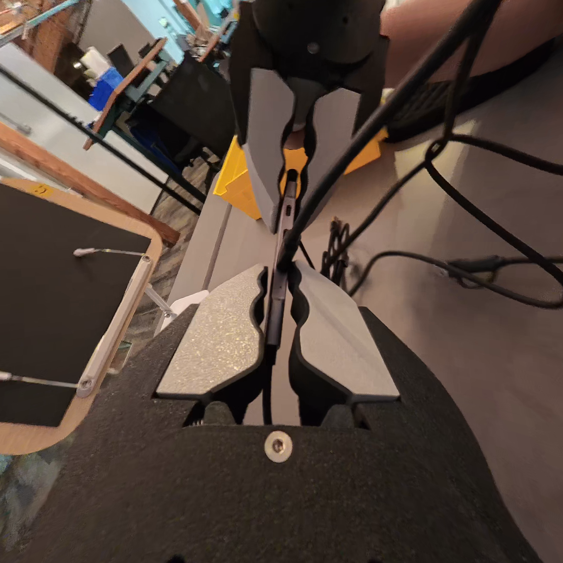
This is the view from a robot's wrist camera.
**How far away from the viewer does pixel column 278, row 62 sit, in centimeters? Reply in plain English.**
Along the camera's viewing axis, pixel column 278, row 62 is 14.0 centimeters out.

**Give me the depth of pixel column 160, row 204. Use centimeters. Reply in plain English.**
Relative to the camera, pixel column 160, row 204 sits at a depth of 499.6 centimeters.

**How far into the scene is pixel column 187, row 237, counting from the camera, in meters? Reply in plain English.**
Pixel column 187, row 237 sits 2.927 meters from the camera.

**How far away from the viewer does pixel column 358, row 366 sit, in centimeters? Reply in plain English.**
Pixel column 358, row 366 is at a depth of 7.1 centimeters.

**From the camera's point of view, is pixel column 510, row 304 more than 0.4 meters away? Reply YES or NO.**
NO

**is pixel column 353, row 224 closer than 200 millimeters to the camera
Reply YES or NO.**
NO

